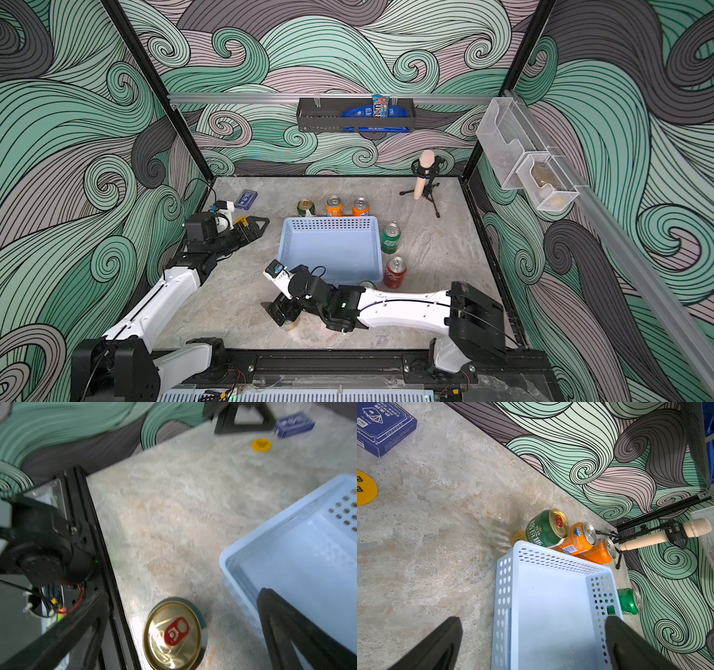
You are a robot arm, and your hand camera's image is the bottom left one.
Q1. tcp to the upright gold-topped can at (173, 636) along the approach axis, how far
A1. 4.2 cm

